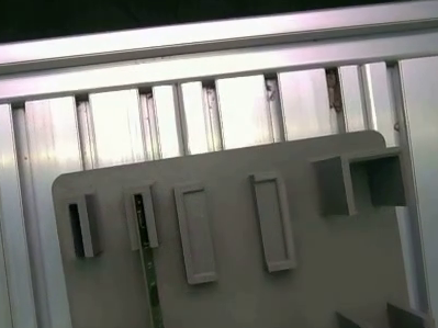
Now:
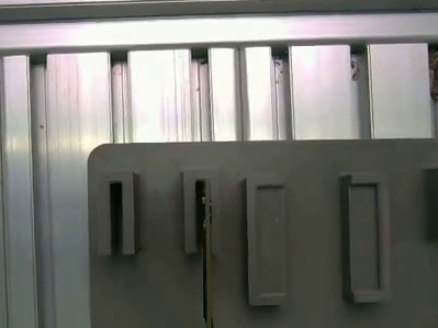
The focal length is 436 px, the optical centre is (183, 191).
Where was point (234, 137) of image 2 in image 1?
[177, 152]
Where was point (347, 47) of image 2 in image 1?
[261, 76]
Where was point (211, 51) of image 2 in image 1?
[154, 88]
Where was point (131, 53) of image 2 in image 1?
[91, 95]
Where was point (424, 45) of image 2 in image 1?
[321, 70]
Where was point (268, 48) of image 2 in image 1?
[199, 82]
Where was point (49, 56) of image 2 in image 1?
[27, 103]
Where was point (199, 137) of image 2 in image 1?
[151, 155]
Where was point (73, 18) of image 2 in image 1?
[42, 70]
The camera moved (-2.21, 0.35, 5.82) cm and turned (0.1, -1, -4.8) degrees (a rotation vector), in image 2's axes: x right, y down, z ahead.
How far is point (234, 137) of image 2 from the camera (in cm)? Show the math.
Match in image 1: (177, 152)
Lens distortion: small
With the camera's turn undone = (177, 152) rotated by (-0.1, 1, 4.8) degrees = (188, 153)
Disparity in x = 188 - 234 = -46 px
Pixels from centre = 188 - 183 = 5 px
Depth = (focal length · move right - pixels from centre · move ahead) / disparity = (436 · (-2.21) - 5 · 5.82) / (-46) = (-963.56 - 29.1) / (-46) = -992.66 / (-46) = 21.6 cm
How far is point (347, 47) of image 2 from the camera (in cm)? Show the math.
Match in image 1: (261, 76)
Lens distortion: small
With the camera's turn undone = (261, 76) rotated by (-0.1, 1, 4.8) degrees = (278, 84)
Disparity in x = 278 - 347 = -69 px
Pixels from centre = 278 - 183 = 95 px
Depth = (focal length · move right - pixels from centre · move ahead) / disparity = (436 · (-2.21) - 95 · 5.82) / (-69) = (-963.56 - 552.9) / (-69) = -1516.46 / (-69) = 22.0 cm
